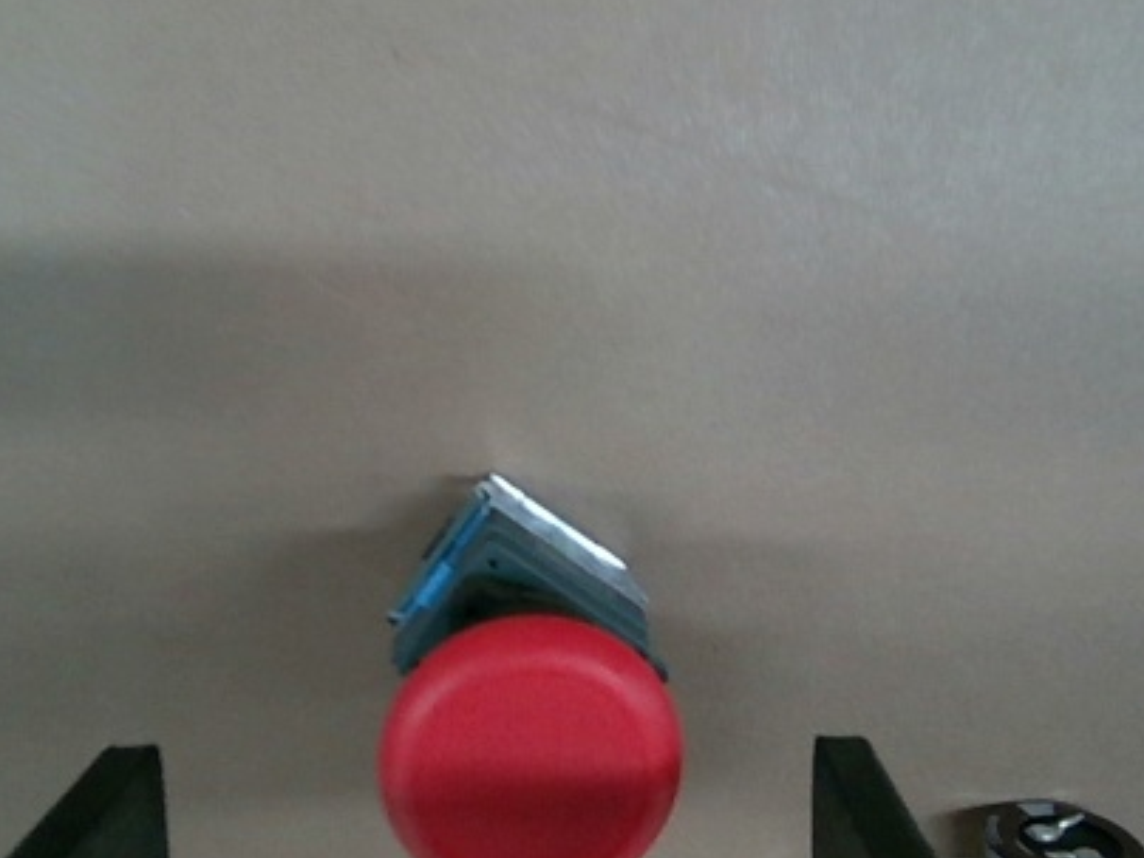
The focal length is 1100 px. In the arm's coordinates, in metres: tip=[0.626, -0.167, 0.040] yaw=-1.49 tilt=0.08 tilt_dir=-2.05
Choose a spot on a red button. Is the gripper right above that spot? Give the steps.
Red button: pixel (533, 734)
Spot straight below the gripper: (495, 766)
Error right in the image ~ 0.005 m
Error up in the image ~ 0.018 m
Image right, in the arm's axes = (cos(yaw), sin(yaw)) = (cos(-1.49), sin(-1.49)) = (0.081, -0.997)
Image up, in the arm's axes = (-sin(yaw), cos(yaw)) = (0.997, 0.081)
Move = error right * image right + error up * image up = 0.005 * (0.081, -0.997) + 0.018 * (0.997, 0.081) = (0.018, -0.004) m
Target = tip + move = (0.626, -0.167) + (0.018, -0.004) = (0.644, -0.171) m
Distance to move = sqrt(0.018**2 + (-0.004)**2) = 0.018 m
Lined up (within 0.02 m)? 0.018 < 0.02, so yes
